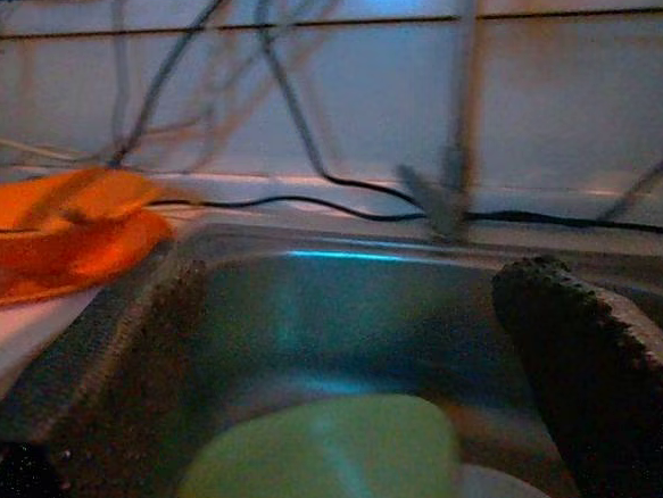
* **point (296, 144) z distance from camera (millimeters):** 492
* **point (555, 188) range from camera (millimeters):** 452
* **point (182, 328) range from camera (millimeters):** 85
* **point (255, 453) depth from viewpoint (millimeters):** 418
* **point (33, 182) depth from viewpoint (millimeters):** 468
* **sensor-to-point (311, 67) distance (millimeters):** 443
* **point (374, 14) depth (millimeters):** 408
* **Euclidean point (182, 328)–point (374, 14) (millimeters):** 401
